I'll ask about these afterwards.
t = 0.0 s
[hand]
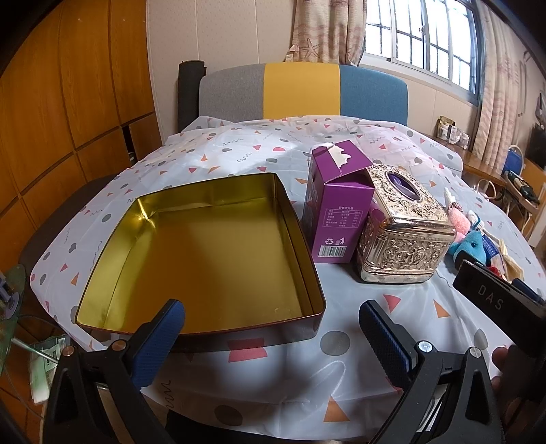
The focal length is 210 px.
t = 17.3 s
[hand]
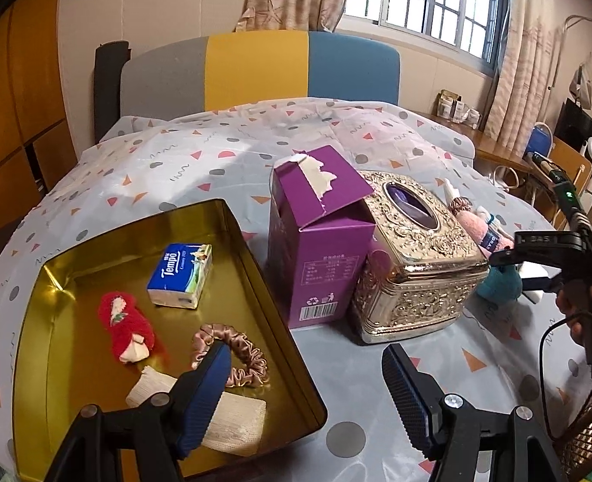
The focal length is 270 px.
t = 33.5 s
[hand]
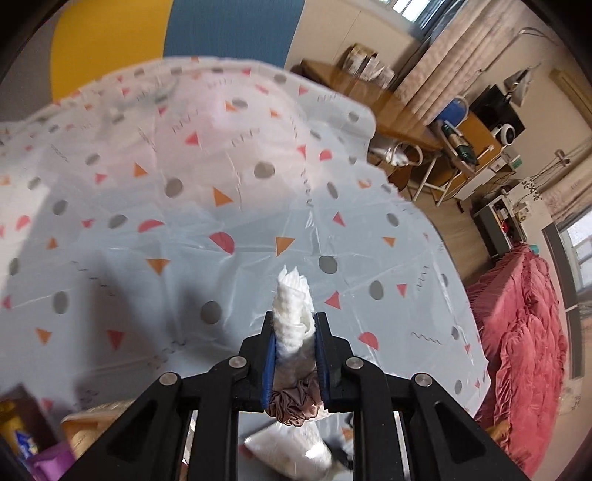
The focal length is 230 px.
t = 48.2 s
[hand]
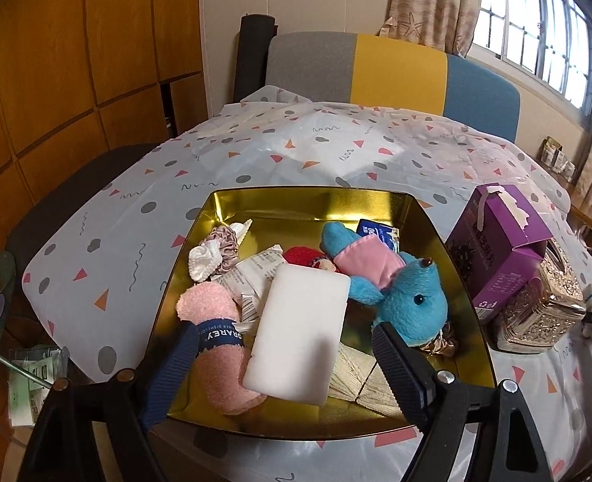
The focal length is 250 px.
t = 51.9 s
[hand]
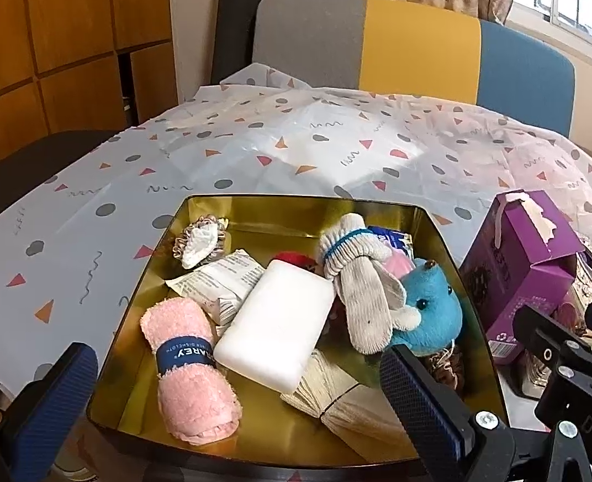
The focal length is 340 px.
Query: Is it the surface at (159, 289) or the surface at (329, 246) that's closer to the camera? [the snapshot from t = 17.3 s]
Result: the surface at (329, 246)
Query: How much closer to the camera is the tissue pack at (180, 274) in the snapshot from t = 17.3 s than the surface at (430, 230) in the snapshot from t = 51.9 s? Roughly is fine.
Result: 0.11 m
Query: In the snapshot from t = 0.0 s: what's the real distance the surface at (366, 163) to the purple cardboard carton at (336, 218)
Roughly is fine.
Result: 0.07 m
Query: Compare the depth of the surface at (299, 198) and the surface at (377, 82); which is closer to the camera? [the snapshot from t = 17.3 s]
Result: the surface at (299, 198)
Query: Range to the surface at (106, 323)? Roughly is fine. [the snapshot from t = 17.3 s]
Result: 0.21 m
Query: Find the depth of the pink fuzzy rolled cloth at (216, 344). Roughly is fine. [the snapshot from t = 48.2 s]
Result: 0.18 m
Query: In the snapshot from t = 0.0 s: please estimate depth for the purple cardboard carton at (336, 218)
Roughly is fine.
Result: 0.22 m
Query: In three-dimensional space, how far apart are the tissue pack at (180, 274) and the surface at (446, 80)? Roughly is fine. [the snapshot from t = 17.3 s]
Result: 1.59 m
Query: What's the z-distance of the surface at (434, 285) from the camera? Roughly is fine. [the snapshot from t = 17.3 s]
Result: 0.19 m
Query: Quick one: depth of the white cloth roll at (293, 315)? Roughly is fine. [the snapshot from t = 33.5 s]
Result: 0.10 m
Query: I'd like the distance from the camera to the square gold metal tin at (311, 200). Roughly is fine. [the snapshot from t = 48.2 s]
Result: 0.34 m
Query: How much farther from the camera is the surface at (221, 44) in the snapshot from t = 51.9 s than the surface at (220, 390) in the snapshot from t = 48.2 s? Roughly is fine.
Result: 0.96 m
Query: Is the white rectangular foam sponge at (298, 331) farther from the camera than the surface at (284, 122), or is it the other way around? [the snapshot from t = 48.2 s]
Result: the surface at (284, 122)
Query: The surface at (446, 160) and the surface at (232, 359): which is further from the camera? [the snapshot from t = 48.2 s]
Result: the surface at (446, 160)
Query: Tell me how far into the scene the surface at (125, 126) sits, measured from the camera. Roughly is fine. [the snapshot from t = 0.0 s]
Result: 0.94 m
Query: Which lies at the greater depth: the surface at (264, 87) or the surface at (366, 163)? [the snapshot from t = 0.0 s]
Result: the surface at (264, 87)
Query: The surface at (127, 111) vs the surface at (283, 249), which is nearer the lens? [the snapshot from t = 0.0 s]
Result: the surface at (283, 249)
